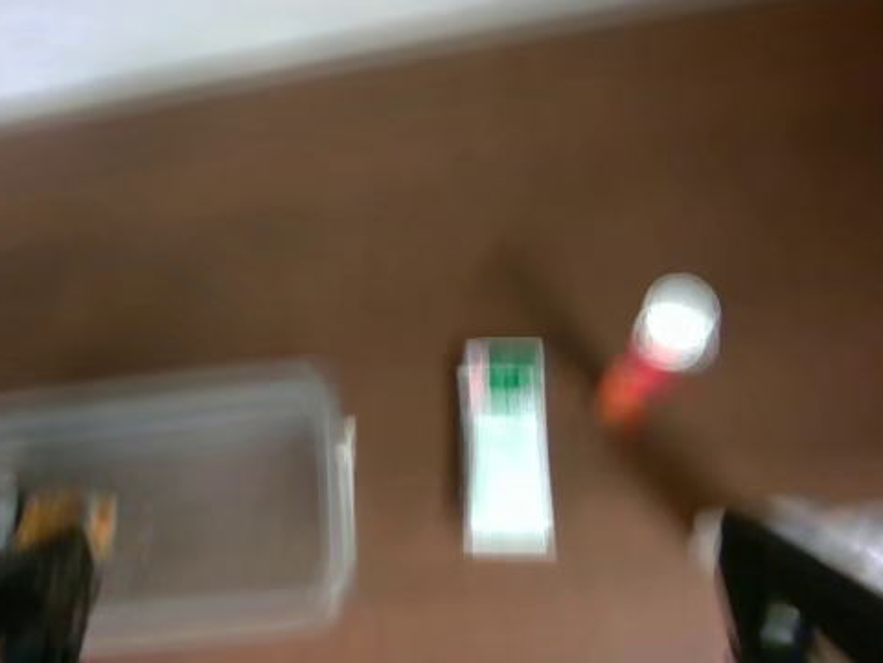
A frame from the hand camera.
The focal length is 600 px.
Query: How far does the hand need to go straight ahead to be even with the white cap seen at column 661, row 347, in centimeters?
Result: 18.6
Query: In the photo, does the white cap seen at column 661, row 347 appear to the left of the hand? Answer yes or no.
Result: no
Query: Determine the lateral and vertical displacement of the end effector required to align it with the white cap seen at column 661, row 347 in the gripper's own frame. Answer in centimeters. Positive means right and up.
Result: 13.2, -5.5
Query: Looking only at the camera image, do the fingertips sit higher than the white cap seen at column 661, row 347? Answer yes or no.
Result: no
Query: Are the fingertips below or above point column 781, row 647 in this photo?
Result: above
